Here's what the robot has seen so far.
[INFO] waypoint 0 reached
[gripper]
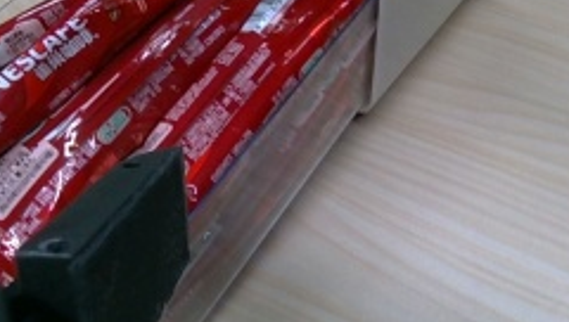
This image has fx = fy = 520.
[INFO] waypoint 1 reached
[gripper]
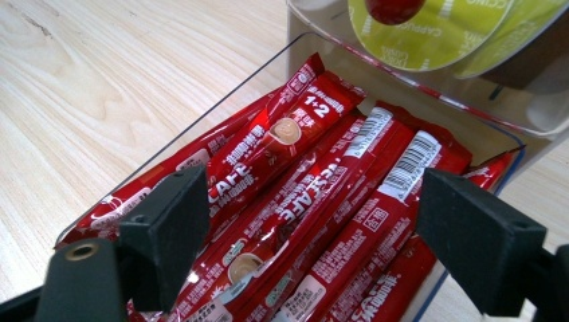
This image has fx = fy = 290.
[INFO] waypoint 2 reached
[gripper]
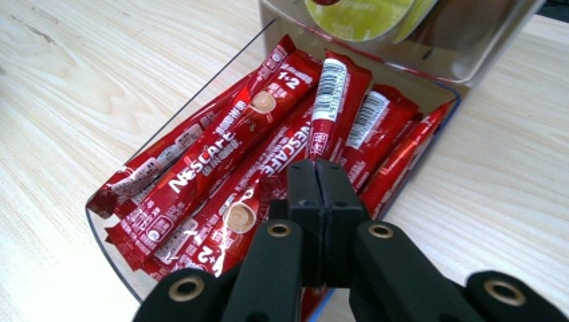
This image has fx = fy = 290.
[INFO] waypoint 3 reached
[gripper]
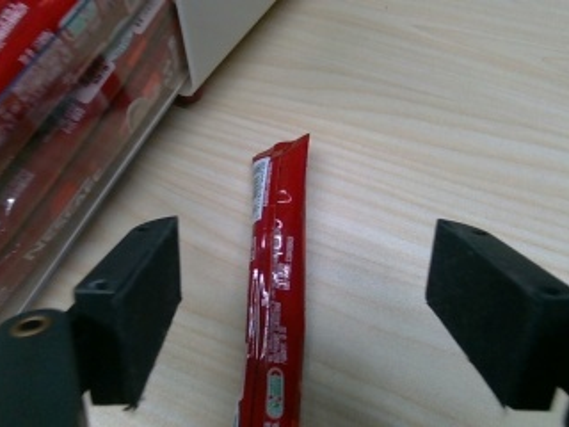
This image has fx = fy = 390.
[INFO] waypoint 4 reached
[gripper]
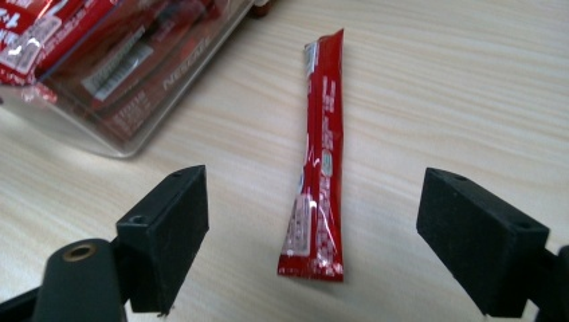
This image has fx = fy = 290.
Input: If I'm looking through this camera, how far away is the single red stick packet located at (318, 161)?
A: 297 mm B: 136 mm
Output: B: 136 mm
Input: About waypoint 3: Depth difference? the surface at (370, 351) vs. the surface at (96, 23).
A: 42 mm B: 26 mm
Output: B: 26 mm
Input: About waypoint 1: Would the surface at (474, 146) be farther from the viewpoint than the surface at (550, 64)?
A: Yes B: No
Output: A: Yes
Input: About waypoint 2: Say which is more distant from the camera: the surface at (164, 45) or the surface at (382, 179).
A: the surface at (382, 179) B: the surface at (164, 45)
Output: B: the surface at (164, 45)
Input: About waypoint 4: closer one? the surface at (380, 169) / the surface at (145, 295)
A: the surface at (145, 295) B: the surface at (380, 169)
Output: A: the surface at (145, 295)
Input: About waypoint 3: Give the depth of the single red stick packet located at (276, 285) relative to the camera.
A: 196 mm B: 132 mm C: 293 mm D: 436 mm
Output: B: 132 mm
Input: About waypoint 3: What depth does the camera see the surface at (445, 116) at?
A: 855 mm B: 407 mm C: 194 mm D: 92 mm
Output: C: 194 mm
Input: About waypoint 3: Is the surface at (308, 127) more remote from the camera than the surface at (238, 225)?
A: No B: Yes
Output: B: Yes
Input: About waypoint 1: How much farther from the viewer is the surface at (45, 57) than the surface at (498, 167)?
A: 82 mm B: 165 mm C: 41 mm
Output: B: 165 mm
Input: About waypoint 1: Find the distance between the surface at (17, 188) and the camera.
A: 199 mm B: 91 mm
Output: A: 199 mm
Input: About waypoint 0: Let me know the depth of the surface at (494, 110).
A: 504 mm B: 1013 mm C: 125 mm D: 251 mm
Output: D: 251 mm
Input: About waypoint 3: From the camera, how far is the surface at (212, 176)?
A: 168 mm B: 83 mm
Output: A: 168 mm
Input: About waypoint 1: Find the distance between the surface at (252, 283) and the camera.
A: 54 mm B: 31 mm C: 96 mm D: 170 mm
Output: C: 96 mm
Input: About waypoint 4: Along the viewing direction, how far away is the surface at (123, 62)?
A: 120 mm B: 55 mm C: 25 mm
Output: A: 120 mm
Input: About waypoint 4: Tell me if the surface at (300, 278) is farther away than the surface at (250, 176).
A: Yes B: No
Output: B: No
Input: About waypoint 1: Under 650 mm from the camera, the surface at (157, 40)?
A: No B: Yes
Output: B: Yes
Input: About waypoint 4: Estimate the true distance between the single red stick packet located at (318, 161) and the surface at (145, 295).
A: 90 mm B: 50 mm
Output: A: 90 mm
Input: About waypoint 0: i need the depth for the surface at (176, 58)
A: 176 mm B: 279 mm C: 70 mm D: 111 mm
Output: A: 176 mm
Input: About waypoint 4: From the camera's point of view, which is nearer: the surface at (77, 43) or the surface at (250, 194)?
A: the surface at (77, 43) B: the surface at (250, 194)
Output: A: the surface at (77, 43)
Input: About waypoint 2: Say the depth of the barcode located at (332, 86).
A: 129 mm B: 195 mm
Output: A: 129 mm
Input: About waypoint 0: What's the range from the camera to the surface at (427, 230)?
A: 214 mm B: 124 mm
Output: A: 214 mm
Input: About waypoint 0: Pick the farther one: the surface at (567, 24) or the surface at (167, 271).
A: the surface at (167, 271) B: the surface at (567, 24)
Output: B: the surface at (567, 24)
